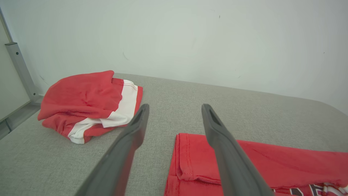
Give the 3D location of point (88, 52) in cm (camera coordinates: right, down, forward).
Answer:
(-38.3, -18.6, 59.5)

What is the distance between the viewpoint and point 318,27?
20.90 inches

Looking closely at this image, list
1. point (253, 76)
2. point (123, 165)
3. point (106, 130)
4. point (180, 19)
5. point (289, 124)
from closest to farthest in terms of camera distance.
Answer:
point (123, 165) → point (106, 130) → point (289, 124) → point (180, 19) → point (253, 76)

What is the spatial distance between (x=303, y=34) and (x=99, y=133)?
0.829 meters

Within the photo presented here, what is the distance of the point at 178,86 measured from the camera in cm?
42.6

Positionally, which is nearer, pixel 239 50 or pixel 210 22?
pixel 210 22

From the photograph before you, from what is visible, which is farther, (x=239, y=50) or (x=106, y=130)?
(x=239, y=50)

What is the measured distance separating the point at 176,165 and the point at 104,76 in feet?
0.782

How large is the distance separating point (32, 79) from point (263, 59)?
1.155 meters

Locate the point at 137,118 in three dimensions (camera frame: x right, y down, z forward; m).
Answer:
(-0.024, 0.017, 0.089)

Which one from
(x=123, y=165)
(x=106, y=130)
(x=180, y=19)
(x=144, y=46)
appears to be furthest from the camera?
(x=144, y=46)

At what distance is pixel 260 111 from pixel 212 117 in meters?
0.341

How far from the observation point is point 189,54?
1.954 feet

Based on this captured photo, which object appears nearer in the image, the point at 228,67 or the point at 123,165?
the point at 123,165

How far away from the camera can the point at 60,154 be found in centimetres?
19.5

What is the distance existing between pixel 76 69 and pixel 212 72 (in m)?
0.656

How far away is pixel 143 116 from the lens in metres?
0.090

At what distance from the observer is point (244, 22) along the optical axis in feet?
1.741

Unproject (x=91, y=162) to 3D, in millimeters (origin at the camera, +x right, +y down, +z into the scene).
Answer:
(-122, 101, 191)

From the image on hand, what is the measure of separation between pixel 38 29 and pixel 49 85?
0.904 feet

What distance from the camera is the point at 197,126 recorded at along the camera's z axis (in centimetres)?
27.0

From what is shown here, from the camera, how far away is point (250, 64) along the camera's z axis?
612 millimetres

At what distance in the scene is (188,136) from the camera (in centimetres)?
23.1
